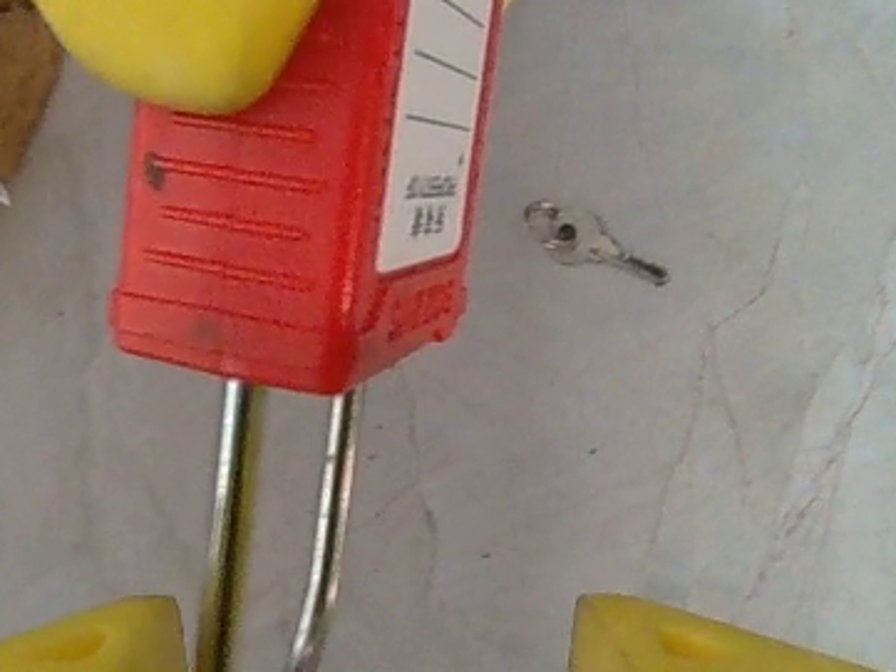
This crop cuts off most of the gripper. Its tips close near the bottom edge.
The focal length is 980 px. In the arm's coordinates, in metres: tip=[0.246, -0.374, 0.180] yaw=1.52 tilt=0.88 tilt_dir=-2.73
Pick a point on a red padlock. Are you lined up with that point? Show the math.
Red padlock: pixel (296, 204)
Going straight down, the gripper lands at: (701, 615)
Gap right in the picture ≈ 0.011 m, ignoring height (the point only appears left of the landing spot because of the viewpoint)
Gap up in the picture ≈ 0.033 m
Picture right, in the arm's axes = (cos(yaw), sin(yaw)) = (cos(1.52), sin(1.52)) = (0.051, 0.999)
Picture up, in the arm's axes = (-sin(yaw), cos(yaw)) = (-0.999, 0.051)
Move = gap right × picture right + gap up × picture up = 0.011 × (0.051, 0.999) + 0.033 × (-0.999, 0.051) = (-0.032, 0.013) m
Goal = tip + move = (0.246, -0.374) + (-0.032, 0.013) = (0.214, -0.361) m
Length of the move = √((-0.032)² + 0.013²) = 0.035 m
Lined up (within 0.02 m)? 0.035 ≥ 0.02, so no
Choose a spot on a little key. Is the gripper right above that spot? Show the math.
Little key: pixel (594, 241)
Going straight down, the gripper lands at: (701, 615)
Gap right in the picture ≈ -0.017 m
Gap up in the picture ≈ 0.095 m
Picture right, in the arm's axes = (cos(yaw), sin(yaw)) = (cos(1.52), sin(1.52)) = (0.051, 0.999)
Picture up, in the arm's axes = (-sin(yaw), cos(yaw)) = (-0.999, 0.051)
Move = gap right × picture right + gap up × picture up = -0.017 × (0.051, 0.999) + 0.095 × (-0.999, 0.051) = (-0.096, -0.012) m
Goal = tip + move = (0.246, -0.374) + (-0.096, -0.012) = (0.150, -0.386) m
Length of the move = √((-0.096)² + (-0.012)²) = 0.097 m
Lined up (within 0.02 m)? 0.097 ≥ 0.02, so no
